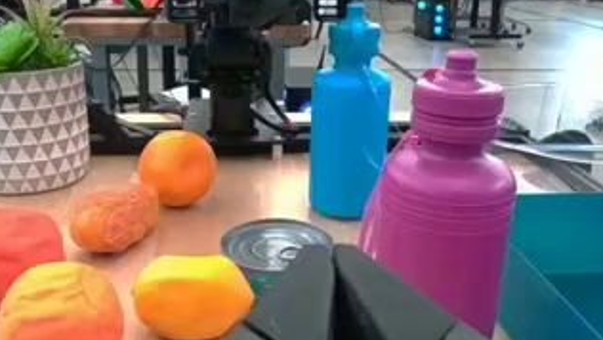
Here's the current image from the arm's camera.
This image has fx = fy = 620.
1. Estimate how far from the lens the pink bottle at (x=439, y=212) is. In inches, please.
approx. 12.6in
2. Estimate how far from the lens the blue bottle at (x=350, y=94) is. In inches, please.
approx. 21.6in
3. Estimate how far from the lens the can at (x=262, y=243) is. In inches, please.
approx. 18.7in
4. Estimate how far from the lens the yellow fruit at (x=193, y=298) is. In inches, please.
approx. 15.3in
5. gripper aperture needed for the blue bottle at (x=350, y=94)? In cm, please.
approx. 6.9cm
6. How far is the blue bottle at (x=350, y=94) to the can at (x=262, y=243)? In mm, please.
approx. 161mm
